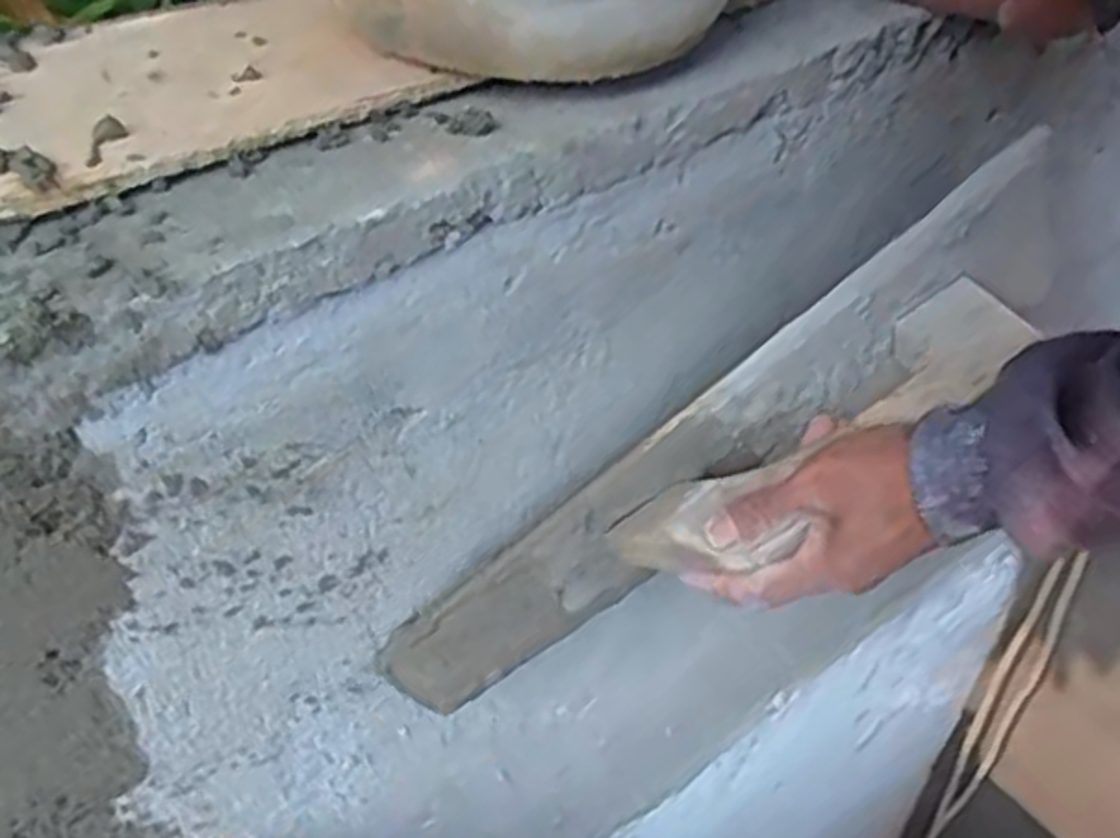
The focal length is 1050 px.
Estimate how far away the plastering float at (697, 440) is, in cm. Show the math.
Edge pixels: (417, 702), (1043, 206)
Real size ≈ 37.3 cm
Size in pixels = √((1043 − 417)² + (702 − 206)²) = 799 px
Depth = focal length × real size ÷ size in pixels = 1050 × 37.3 ÷ 799 = 49.0 cm
